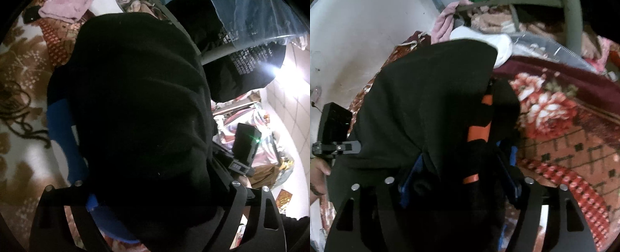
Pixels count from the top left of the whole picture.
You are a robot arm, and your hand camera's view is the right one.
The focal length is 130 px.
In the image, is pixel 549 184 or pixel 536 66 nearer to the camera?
pixel 549 184

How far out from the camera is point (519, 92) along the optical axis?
0.25 m

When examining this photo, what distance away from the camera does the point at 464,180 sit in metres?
0.08

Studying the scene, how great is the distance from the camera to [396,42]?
0.66 meters

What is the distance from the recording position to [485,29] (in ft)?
1.29

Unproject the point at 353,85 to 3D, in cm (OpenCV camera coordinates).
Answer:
(-85.7, -31.0, 66.7)

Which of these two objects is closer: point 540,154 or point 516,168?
point 516,168

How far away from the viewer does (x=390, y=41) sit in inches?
24.82

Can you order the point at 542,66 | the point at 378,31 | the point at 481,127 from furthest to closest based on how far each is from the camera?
1. the point at 378,31
2. the point at 542,66
3. the point at 481,127

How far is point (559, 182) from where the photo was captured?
0.13m

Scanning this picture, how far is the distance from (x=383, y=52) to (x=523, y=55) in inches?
34.98

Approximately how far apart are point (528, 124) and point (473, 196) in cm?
18.2

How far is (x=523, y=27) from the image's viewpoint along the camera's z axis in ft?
0.99

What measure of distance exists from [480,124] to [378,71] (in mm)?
970

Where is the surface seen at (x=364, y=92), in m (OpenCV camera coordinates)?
(-0.712, -0.239, 0.684)

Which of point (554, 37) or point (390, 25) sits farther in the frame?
point (390, 25)

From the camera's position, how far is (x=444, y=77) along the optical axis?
111 mm

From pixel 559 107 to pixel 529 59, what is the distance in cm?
15.8

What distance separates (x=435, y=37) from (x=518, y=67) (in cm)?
49.9

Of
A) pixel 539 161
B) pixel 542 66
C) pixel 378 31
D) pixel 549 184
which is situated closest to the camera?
pixel 549 184

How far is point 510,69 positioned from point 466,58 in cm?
21.3

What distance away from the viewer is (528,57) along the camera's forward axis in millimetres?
269

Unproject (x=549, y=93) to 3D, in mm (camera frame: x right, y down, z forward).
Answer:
(163, -62, 201)
